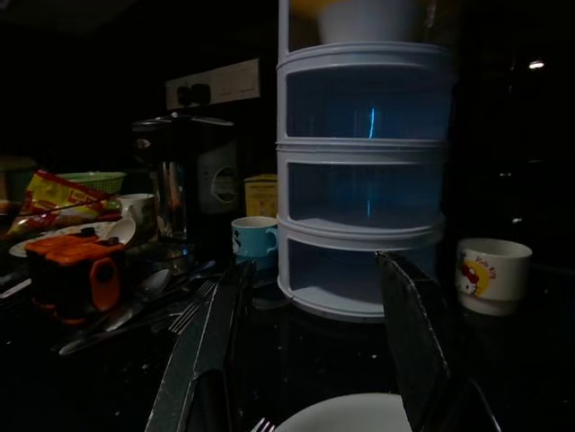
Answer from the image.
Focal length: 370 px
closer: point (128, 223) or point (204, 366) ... point (204, 366)
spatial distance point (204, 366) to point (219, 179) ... 63 cm
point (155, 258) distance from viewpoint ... 60 cm
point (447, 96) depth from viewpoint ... 49 cm
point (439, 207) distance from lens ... 52 cm
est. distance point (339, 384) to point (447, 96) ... 38 cm
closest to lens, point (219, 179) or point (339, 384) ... point (339, 384)
